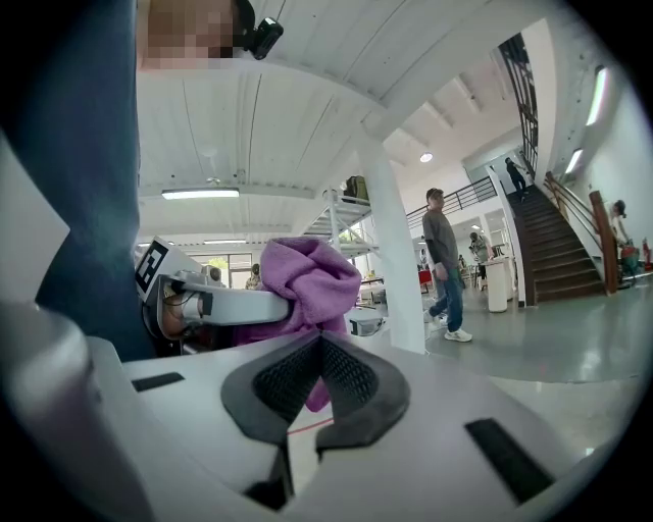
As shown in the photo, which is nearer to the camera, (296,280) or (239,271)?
(296,280)

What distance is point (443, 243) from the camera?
1.374 metres

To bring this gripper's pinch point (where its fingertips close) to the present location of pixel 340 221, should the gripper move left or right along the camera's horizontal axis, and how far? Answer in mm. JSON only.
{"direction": "right", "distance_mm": 147}

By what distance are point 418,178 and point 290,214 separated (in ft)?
20.662

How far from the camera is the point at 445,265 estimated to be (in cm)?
135.5

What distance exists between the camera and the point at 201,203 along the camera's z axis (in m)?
2.605

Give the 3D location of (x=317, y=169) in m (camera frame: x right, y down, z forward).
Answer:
(-0.114, -1.425, 2.301)

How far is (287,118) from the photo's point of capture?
4.408ft

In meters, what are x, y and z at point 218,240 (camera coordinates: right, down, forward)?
(-3.138, -0.520, 4.038)

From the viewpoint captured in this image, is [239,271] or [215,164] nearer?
[215,164]

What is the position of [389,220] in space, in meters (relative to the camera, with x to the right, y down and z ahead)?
(0.578, -0.333, 1.309)

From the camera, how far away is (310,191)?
9.328 ft

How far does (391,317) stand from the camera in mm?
1320

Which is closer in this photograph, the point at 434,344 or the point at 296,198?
the point at 434,344

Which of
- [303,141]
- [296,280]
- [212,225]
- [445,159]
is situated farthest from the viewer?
[445,159]

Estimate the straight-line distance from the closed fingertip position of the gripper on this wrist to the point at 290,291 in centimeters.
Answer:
4.3

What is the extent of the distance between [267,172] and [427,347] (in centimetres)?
317.6

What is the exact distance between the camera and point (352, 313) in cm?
134.2

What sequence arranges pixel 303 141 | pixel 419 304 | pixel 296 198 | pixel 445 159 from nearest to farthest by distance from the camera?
pixel 419 304 < pixel 303 141 < pixel 296 198 < pixel 445 159

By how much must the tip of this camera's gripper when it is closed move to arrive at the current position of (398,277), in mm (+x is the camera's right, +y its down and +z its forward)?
(639, 121, 1142)

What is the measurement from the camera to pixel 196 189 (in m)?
1.735

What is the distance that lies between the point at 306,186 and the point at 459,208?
6029 mm

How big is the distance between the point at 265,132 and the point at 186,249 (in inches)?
220.27

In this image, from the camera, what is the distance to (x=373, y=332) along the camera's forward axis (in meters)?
1.315

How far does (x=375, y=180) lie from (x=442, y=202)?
846 mm

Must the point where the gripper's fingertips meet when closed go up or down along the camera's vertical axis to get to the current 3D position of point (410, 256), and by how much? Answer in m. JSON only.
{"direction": "up", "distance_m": 0.064}

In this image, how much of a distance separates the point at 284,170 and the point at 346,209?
136.1 centimetres
